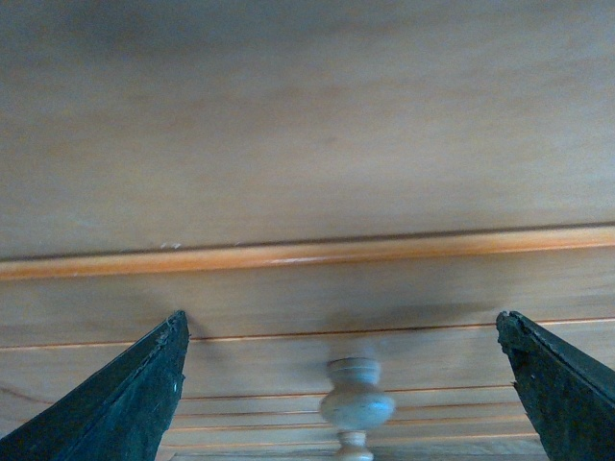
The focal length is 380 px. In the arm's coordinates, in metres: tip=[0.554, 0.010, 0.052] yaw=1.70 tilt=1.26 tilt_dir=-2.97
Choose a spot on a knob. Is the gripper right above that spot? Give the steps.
Knob: at (356, 403)
Going straight down, the gripper lands at: (338, 320)
Offset right in the picture ≈ 0.003 m
Offset up in the picture ≈ -0.006 m
Picture right, in the arm's axes = (cos(yaw), sin(yaw)) = (cos(1.70), sin(1.70)) = (-0.129, 0.992)
Picture up, in the arm's axes = (-sin(yaw), cos(yaw)) = (-0.992, -0.129)
Move = offset right * picture right + offset up * picture up = 0.003 * (-0.129, 0.992) + (-0.006) * (-0.992, -0.129) = (0.006, 0.004) m
Target = tip + move = (0.554, 0.010) + (0.006, 0.004) = (0.560, 0.014) m
Distance to move = sqrt(0.006^2 + 0.004^2) = 0.007 m
Lined up (within 0.02 m)? 0.007 < 0.02, so yes
